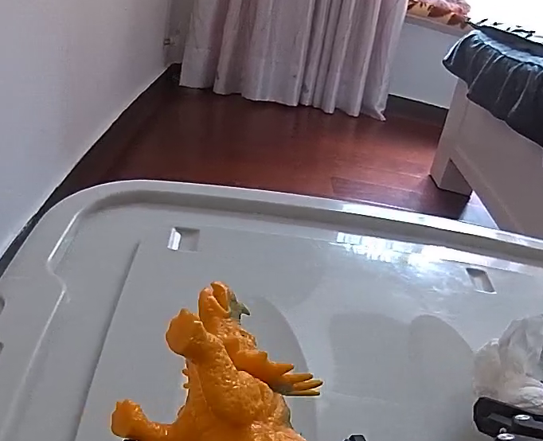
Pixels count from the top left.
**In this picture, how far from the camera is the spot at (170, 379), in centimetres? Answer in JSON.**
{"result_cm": 22.9}

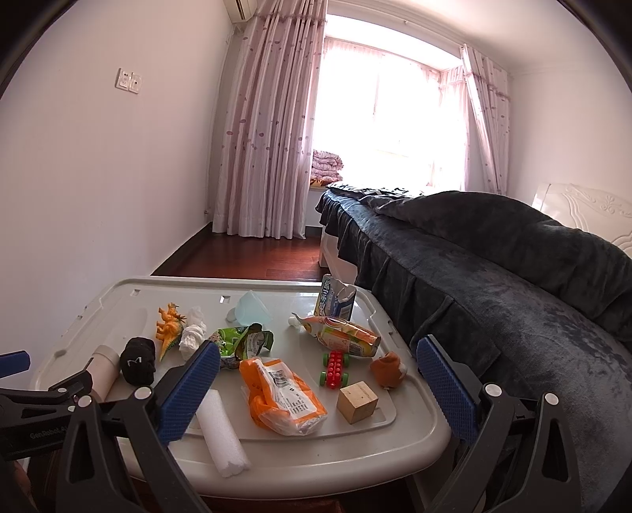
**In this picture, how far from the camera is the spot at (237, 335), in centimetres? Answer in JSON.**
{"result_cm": 34.2}

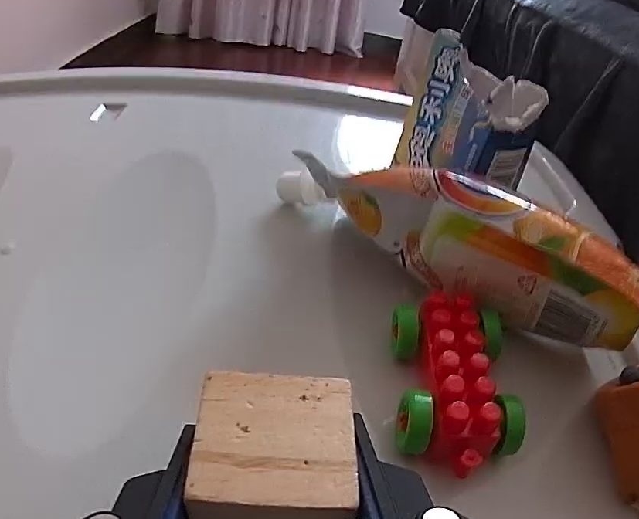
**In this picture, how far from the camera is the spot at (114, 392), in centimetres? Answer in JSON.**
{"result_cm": 13.5}

